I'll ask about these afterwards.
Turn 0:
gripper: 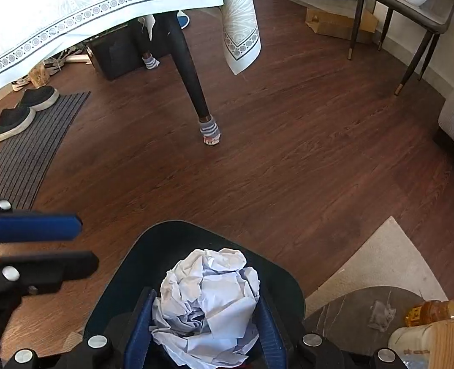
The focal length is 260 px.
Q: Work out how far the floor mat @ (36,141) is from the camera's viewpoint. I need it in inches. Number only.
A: 31.7
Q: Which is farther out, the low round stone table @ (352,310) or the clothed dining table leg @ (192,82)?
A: clothed dining table leg
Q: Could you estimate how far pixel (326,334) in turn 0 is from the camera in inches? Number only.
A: 14.3
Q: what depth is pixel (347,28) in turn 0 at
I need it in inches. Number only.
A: 46.8
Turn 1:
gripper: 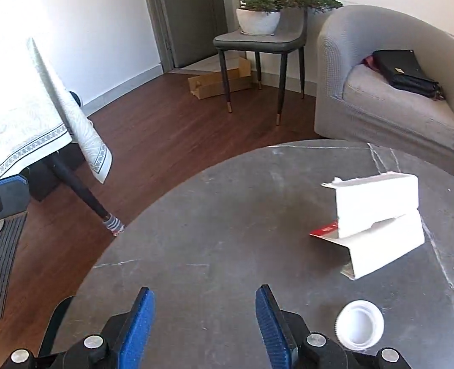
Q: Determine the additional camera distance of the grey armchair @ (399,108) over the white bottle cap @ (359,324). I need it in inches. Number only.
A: 23.5
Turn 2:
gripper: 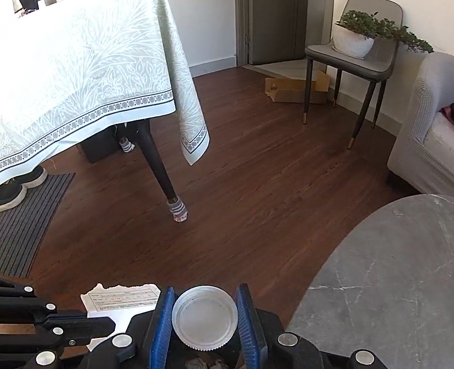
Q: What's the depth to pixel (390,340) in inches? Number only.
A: 4.9
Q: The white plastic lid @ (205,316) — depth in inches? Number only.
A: 4.1
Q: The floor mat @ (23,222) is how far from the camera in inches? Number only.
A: 33.7
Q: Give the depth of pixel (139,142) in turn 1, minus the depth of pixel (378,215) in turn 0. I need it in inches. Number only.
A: 26.8
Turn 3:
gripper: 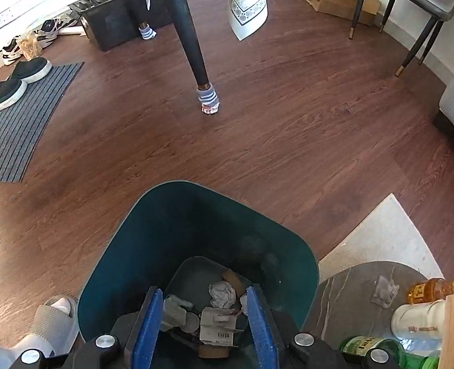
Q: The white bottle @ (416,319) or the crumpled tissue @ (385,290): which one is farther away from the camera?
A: crumpled tissue
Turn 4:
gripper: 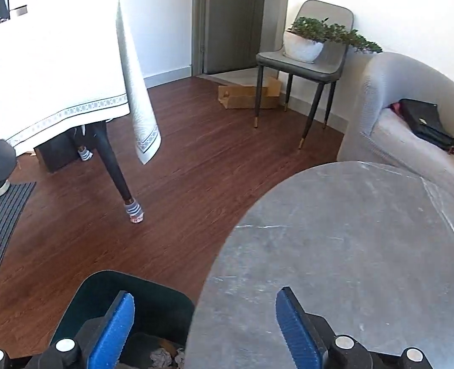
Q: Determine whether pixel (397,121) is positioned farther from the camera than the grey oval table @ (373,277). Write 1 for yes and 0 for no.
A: 1
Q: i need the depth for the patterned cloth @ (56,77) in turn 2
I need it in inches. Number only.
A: 14.0
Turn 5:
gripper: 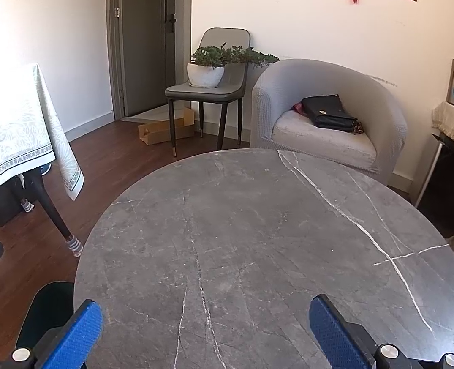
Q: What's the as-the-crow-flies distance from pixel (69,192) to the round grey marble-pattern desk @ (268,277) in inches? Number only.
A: 27.1
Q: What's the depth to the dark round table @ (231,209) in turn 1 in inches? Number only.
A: 8.3
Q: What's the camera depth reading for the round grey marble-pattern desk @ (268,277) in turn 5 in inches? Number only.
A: 8.8
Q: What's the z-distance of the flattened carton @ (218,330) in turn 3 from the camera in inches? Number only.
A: 16.9
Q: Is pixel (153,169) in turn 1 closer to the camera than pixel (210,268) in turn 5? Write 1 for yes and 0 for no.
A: 0
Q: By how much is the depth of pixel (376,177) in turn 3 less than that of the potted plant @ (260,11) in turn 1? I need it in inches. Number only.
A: 14.4
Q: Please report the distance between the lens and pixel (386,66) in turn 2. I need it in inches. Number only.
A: 41.4
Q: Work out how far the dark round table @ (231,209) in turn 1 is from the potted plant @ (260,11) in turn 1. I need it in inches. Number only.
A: 46.5
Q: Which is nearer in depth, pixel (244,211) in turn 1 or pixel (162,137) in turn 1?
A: pixel (244,211) in turn 1
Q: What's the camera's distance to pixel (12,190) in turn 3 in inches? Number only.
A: 23.3
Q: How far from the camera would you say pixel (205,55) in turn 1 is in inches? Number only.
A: 94.7
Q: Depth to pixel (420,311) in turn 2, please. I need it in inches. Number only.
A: 5.4
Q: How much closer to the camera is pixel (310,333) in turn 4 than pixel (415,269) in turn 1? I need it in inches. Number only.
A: 3.1
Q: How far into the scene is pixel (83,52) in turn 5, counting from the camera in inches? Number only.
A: 69.4
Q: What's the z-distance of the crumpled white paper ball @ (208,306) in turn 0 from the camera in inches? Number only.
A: 3.5
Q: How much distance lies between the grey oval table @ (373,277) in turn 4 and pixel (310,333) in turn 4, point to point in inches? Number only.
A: 5.3
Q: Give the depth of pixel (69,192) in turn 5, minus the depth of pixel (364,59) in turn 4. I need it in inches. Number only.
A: -21.8
